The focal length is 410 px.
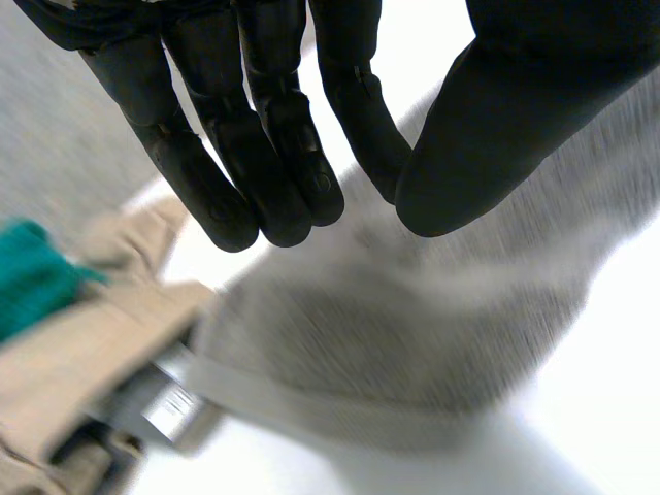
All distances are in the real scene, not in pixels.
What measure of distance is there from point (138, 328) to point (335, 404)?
131 millimetres

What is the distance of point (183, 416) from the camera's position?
0.705 ft

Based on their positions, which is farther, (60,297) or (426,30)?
(426,30)

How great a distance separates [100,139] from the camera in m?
0.558

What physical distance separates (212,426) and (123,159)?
1.589 feet

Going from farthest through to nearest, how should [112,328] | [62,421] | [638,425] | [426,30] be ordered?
[426,30]
[112,328]
[62,421]
[638,425]

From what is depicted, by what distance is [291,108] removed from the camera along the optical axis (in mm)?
130

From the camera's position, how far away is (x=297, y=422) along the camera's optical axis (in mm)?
182

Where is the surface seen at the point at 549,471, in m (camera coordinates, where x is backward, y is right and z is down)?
(-0.156, 0.085, 0.086)

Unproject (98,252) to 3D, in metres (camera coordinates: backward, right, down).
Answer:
(-0.410, -0.237, 0.001)

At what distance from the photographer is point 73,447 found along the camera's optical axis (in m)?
0.212

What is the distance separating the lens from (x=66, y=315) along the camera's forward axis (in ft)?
0.879

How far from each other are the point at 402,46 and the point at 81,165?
0.452m

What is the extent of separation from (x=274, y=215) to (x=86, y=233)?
1.378 feet

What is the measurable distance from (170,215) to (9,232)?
0.462ft

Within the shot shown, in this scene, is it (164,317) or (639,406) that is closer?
(639,406)

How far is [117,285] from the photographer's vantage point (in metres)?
0.351

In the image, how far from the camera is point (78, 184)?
562 millimetres

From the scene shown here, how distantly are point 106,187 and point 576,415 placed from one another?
61.7 centimetres

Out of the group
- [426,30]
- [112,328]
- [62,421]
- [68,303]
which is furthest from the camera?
[426,30]

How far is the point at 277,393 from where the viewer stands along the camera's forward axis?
0.189 m

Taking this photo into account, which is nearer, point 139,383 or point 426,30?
point 139,383

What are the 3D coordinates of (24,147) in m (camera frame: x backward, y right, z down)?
(-0.516, -0.395, -0.133)
